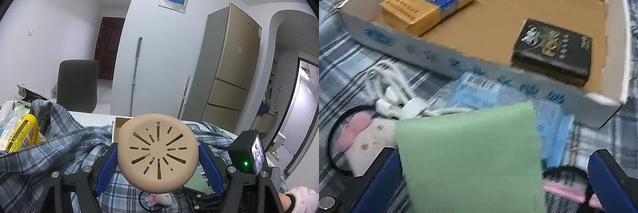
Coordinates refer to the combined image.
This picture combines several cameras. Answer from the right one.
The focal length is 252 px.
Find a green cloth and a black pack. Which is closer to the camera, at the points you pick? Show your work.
Green cloth: pixel (477, 189), depth ≈ 10.5 cm
Black pack: pixel (551, 51), depth ≈ 19.6 cm
Depths: 10.5 < 19.6
Closer to the camera: green cloth
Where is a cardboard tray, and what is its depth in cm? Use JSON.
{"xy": [616, 50], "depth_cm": 20.1}
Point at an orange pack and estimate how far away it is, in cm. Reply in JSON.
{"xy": [429, 3], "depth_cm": 22.8}
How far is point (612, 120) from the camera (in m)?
0.188
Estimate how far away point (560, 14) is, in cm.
26.0
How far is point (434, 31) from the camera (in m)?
0.233
